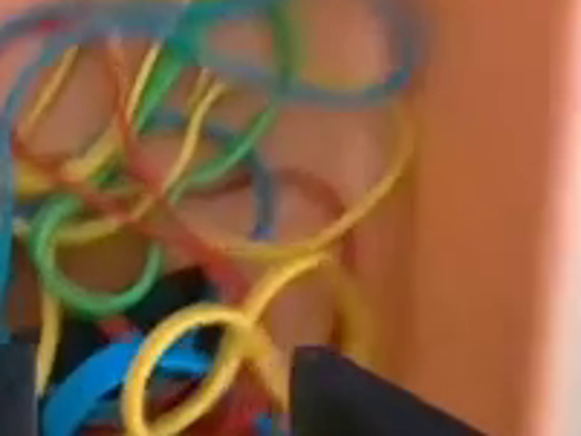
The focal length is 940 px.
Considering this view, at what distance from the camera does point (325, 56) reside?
0.610 ft

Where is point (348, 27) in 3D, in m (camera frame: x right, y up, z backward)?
(0.010, 0.037, -0.189)

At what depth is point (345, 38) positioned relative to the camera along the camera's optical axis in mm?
188

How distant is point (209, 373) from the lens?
0.16m

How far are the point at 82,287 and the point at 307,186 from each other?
4.8 centimetres

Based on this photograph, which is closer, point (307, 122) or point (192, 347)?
point (192, 347)

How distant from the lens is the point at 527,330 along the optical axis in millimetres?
159

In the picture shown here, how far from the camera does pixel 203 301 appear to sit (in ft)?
0.54

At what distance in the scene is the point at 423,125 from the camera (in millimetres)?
189

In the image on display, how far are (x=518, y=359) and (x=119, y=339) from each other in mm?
63

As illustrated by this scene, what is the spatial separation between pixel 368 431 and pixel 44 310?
0.09m

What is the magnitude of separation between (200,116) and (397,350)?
0.06 meters

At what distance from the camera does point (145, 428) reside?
0.490 feet

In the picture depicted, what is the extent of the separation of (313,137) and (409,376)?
4.8 centimetres

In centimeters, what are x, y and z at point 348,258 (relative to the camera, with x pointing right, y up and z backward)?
(1.0, -0.8, -18.5)

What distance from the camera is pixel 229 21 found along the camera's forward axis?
18.3 centimetres

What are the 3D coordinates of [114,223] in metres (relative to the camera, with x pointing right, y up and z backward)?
(-0.032, -0.001, -0.166)

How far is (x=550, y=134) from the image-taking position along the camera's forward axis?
16.0cm
